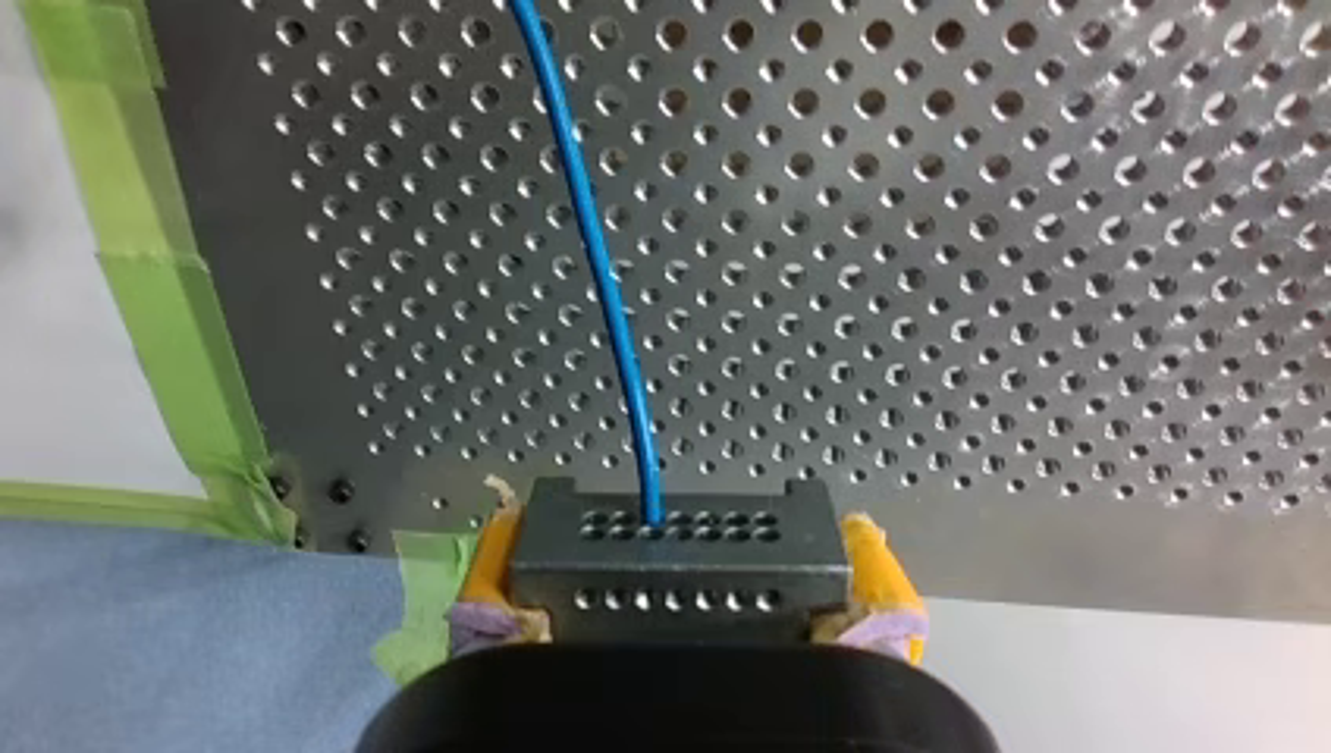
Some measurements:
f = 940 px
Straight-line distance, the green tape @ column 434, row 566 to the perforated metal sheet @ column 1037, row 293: 11 inches.
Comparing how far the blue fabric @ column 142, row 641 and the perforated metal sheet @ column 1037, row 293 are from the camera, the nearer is the perforated metal sheet.
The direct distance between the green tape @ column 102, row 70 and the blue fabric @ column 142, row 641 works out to 14 inches.
